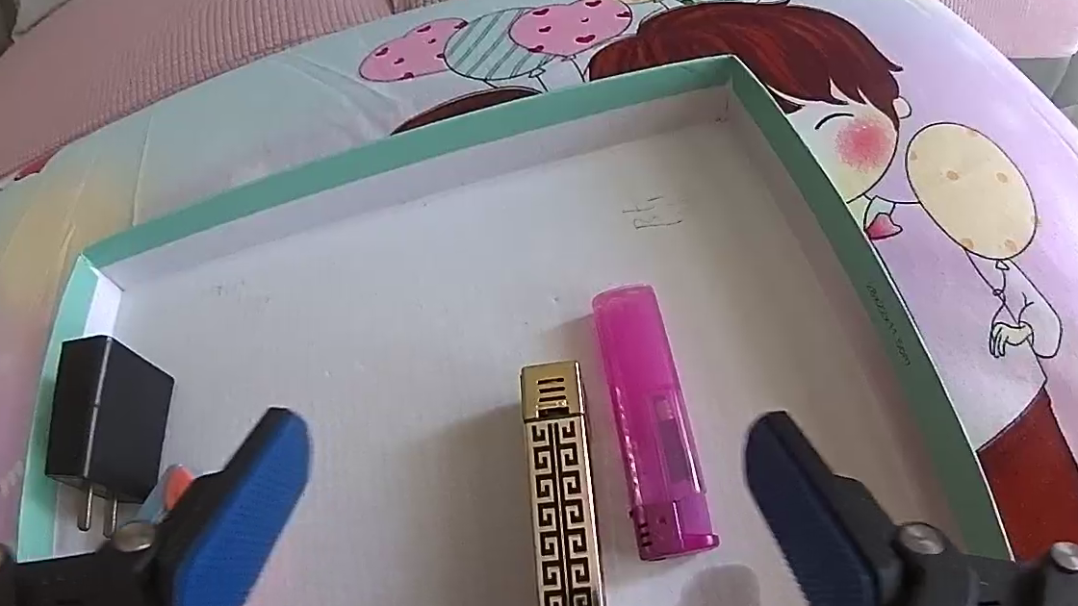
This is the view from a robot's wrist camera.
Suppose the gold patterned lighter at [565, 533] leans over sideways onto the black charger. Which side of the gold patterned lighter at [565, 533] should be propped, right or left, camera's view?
Left.
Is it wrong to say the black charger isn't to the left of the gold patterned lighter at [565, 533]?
Yes.
